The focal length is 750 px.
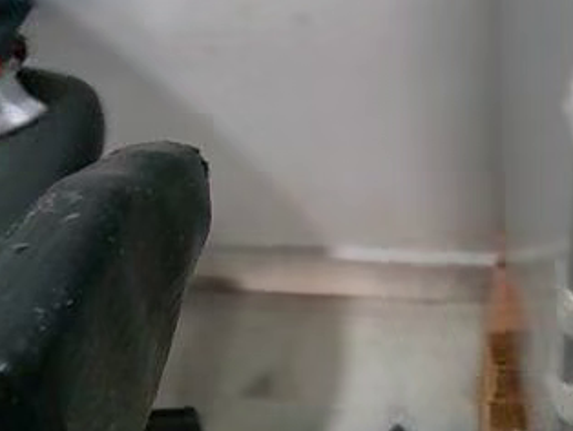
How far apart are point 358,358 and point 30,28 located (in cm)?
58.0

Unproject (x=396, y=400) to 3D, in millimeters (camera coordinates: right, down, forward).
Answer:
(140, 231, 946)

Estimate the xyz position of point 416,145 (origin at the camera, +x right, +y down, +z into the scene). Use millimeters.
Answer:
(159, -85, 896)

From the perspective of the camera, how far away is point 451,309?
3.357ft

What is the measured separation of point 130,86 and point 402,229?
391 millimetres

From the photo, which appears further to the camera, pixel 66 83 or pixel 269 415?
pixel 269 415

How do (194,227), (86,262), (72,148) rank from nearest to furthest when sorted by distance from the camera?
(86,262), (194,227), (72,148)

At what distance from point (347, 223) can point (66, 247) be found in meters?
0.94

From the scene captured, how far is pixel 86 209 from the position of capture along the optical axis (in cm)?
7.6

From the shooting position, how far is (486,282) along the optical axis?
3.264 feet

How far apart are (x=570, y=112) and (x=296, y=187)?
67.7 centimetres

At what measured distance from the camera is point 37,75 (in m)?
0.75

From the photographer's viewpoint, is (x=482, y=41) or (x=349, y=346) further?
(x=349, y=346)

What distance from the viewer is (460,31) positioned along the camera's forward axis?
79.5 cm

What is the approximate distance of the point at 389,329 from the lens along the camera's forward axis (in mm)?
1022

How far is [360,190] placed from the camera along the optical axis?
0.96 metres

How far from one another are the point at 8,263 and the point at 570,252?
1.078 ft

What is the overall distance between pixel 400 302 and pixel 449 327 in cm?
8.3

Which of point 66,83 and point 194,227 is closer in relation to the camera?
point 194,227

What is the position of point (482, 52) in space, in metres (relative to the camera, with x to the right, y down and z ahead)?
(0.219, -0.182, 0.803)

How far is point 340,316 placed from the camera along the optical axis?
3.465 feet

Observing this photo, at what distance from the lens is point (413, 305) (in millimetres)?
1041

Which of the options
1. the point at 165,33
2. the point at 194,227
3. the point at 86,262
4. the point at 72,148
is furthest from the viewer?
the point at 165,33
